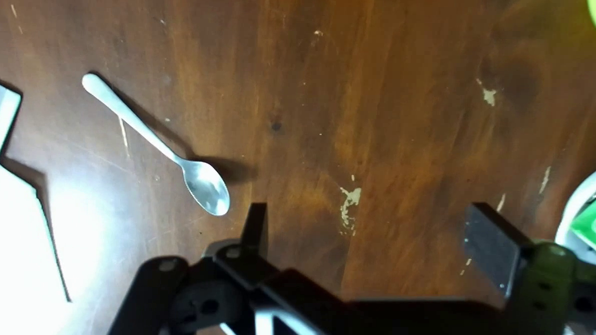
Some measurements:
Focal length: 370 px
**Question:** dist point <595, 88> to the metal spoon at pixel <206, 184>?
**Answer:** 11.1 in.

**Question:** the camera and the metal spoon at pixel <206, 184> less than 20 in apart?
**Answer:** Yes.

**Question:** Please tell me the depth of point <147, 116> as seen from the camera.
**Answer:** 10.3 in.

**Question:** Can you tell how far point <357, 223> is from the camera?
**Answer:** 12.1 in.

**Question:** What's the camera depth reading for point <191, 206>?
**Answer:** 11.8 in.

